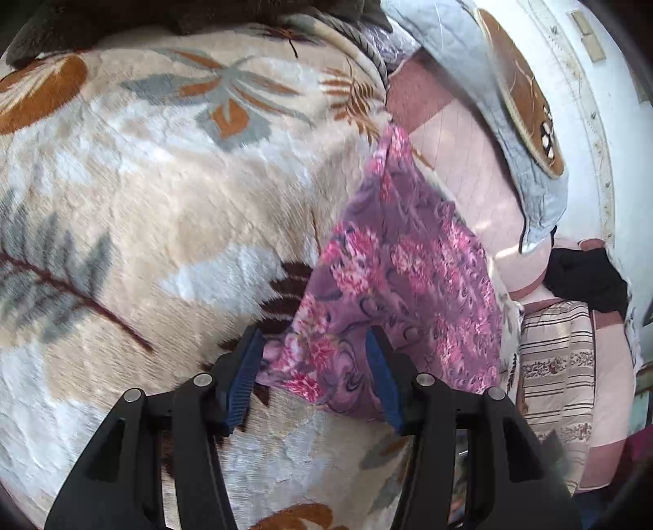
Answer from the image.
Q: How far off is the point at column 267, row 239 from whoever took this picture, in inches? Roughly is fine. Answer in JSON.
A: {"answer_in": 5}
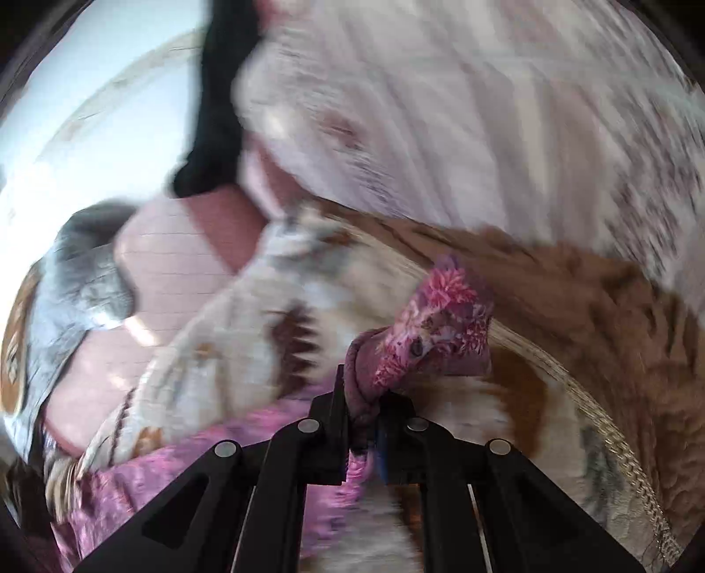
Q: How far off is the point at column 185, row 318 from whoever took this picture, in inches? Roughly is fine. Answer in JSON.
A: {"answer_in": 15}
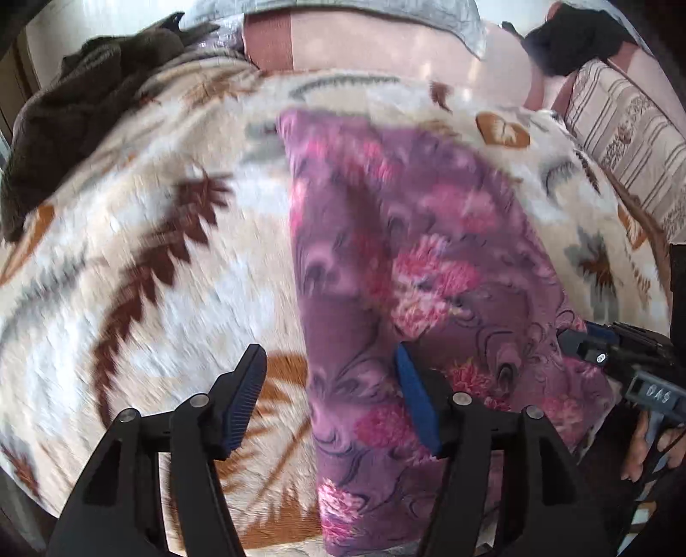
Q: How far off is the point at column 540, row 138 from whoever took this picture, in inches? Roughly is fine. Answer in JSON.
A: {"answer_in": 13}
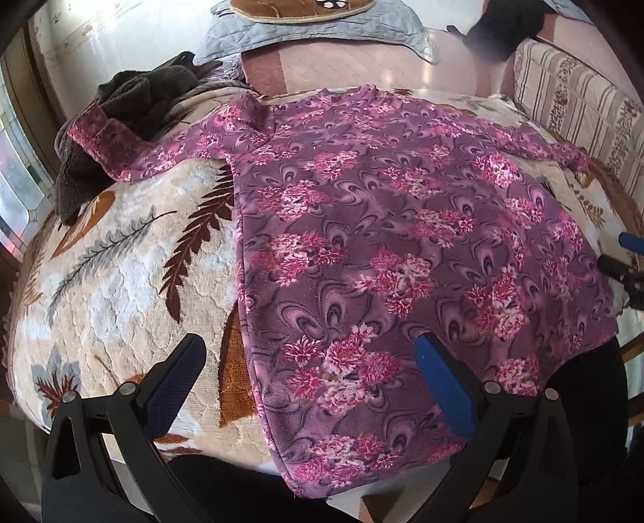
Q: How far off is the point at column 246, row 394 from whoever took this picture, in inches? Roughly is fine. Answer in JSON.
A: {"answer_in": 5}
